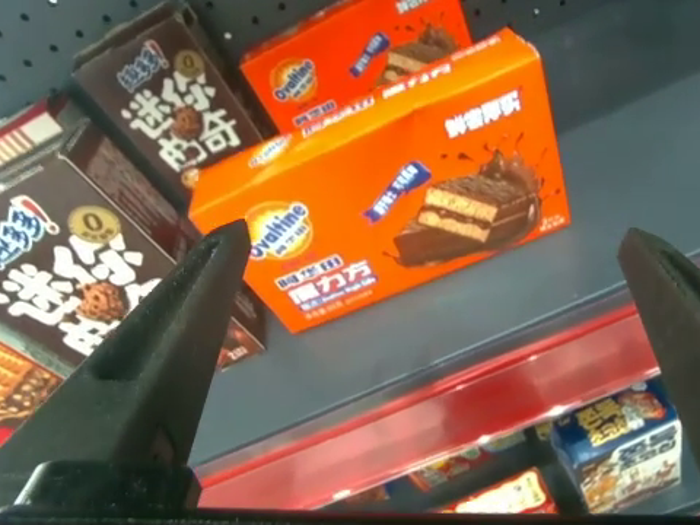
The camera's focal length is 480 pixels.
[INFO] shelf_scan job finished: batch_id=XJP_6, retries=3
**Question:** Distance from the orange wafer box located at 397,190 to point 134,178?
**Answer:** roughly 0.131 m

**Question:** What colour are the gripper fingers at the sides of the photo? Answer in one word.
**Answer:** Black

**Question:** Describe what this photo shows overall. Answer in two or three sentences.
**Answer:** The photo shows packaged snacks on store shelves, seen at a tilt between two dark gripper fingers. Orange Ovaltine boxes and dark brown snack boxes stand on the upper shelf. Below it, past a red shelf edge, more colourful packages sit on a lower shelf.

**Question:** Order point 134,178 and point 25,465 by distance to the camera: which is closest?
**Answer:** Closer: point 25,465

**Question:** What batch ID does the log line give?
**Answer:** XJP_6

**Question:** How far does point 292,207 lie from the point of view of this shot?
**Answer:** It's about 0.232 m away.

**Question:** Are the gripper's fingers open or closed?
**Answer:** Open, holding nothing

